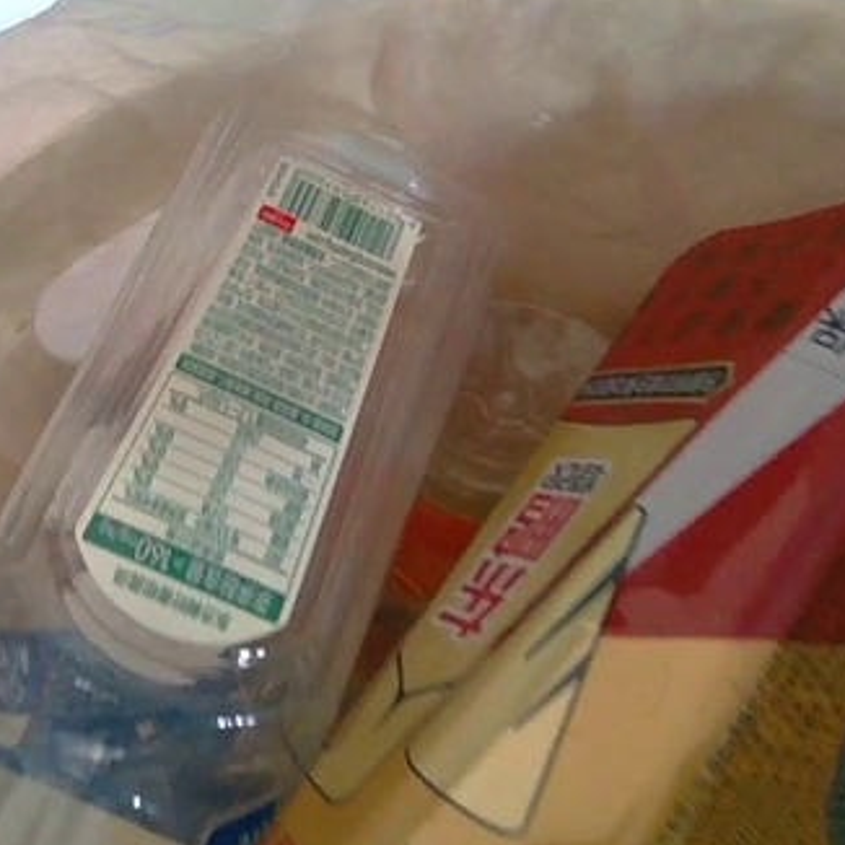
Input: From the camera's view, does putting your hand on the right side of the red-and-yellow labelled bottle at <734, 625> and pushing move the red-and-yellow labelled bottle at <734, 625> toward the green-and-white label at <257, 418>?
Output: yes
Input: If the camera rolled a half turn around its lens axis, which side of the image would the green-and-white label at <257, 418> be on, left or right?
Output: right
